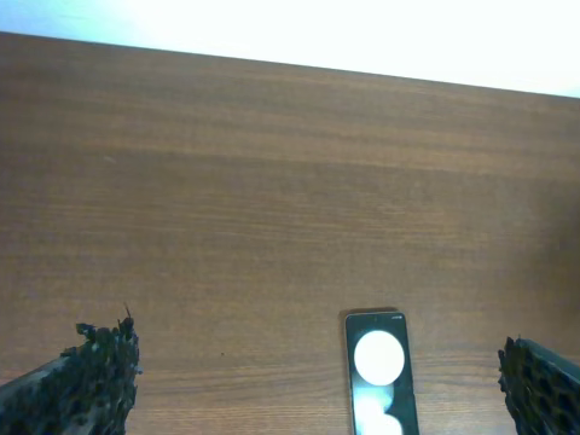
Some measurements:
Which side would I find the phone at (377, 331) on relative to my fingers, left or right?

Right

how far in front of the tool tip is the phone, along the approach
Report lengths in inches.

10.6 inches

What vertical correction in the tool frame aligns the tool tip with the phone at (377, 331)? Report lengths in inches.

Down: 9.3 inches

